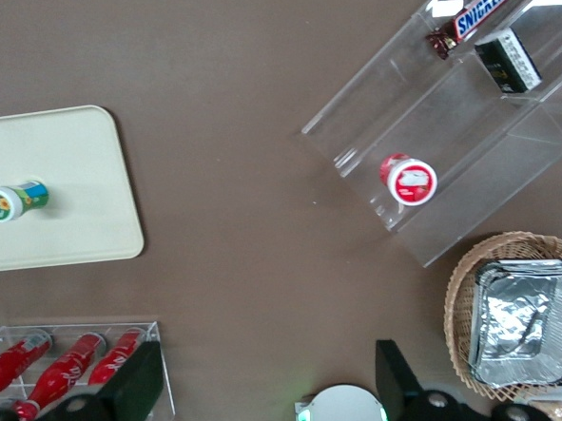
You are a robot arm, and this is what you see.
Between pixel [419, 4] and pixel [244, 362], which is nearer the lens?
pixel [419, 4]

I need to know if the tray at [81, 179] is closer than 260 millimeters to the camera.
No

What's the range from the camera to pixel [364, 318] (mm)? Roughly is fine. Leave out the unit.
674

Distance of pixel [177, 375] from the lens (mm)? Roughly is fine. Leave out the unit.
740

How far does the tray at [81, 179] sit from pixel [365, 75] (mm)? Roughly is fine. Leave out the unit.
504

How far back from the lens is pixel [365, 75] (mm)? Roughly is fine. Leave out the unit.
560

